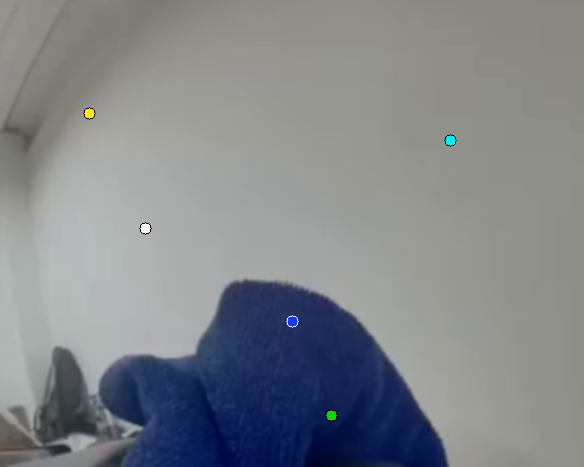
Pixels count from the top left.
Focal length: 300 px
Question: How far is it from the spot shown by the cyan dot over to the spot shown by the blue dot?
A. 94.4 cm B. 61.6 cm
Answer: B. 61.6 cm

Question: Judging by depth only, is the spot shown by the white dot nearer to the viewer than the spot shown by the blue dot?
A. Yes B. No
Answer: B. No

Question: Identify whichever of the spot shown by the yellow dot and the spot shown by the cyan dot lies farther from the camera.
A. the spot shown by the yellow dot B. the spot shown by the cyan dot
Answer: A. the spot shown by the yellow dot

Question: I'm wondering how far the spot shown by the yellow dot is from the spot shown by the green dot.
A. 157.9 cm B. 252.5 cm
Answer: A. 157.9 cm

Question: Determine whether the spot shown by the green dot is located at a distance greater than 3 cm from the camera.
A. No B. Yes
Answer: B. Yes

